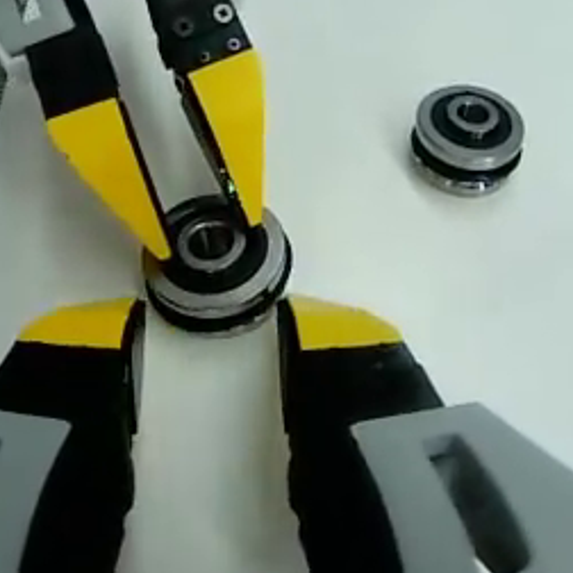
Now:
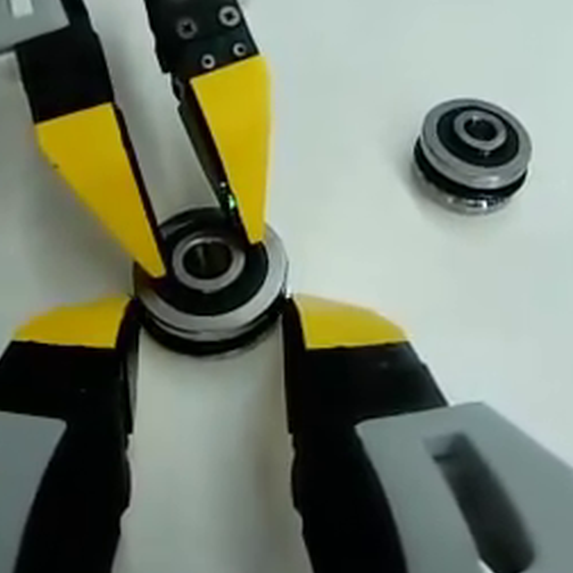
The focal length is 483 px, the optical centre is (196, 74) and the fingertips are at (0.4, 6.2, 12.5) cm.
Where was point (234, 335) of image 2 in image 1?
[237, 312]
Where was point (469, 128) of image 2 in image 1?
[462, 113]
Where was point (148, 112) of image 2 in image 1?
[154, 106]
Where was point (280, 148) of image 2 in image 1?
[277, 136]
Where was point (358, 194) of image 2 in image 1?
[355, 178]
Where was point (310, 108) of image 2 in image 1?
[309, 98]
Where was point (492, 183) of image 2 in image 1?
[487, 164]
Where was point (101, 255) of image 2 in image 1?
[112, 241]
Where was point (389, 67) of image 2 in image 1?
[387, 57]
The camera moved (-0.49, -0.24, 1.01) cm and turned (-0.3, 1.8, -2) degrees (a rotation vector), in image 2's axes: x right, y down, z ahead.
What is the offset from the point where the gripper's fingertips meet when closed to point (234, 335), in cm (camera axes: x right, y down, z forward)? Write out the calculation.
Match in image 1: (237, 312)
Lens distortion: too large to triangulate
Depth by eye ≈ 10.8 cm
Right of the camera ≈ 1.0 cm
Down from the camera ≈ 6.5 cm
From the fingertips = (right, down, depth) − fingertips = (1.0, 6.5, 10.8) − (0.4, 6.2, 12.5) = (0.6, 0.3, -1.7) cm
Is that point where the fingertips would close? yes
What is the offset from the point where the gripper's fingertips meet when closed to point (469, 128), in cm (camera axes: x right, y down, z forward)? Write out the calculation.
Match in image 1: (462, 113)
Lens distortion: too large to triangulate
Depth by eye ≈ 14.8 cm
Right of the camera ≈ 9.5 cm
Down from the camera ≈ 1.9 cm
From the fingertips = (right, down, depth) − fingertips = (9.5, 1.9, 14.8) − (0.4, 6.2, 12.5) = (9.1, -4.3, 2.3) cm
Is that point where the fingertips would close? no
